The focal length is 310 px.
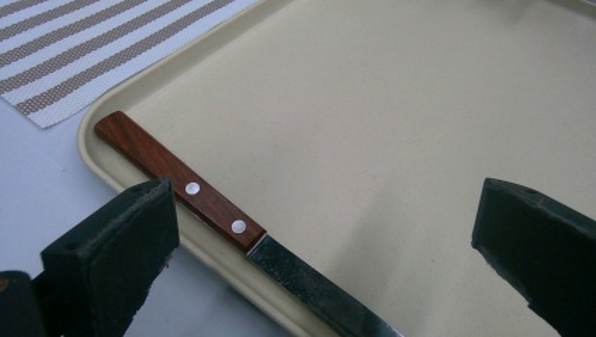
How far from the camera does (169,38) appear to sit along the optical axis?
0.207 m

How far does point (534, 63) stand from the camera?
0.240m

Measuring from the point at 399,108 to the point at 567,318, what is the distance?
14.6 cm

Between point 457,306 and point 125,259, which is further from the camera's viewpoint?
point 457,306

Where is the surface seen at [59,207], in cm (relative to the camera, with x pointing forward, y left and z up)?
(13.7, 10.8, -1.7)

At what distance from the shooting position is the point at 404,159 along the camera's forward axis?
0.171 m

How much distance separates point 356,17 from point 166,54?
5.81 inches

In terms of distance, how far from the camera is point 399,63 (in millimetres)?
217

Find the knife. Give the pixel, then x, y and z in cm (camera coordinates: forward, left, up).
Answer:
(211, 204), at (13.2, 3.7, -1.5)

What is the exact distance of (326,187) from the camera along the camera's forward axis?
0.156 metres

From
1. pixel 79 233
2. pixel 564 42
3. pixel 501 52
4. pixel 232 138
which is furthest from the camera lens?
pixel 564 42

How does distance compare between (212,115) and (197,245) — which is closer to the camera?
(197,245)

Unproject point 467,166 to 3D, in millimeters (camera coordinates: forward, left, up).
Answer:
(174, -97, 1)

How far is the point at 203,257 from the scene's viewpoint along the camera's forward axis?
11.8cm

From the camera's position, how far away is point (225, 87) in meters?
0.184

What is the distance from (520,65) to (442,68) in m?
0.071

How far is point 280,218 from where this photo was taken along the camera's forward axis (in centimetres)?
14.4

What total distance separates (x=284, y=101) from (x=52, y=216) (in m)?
0.128
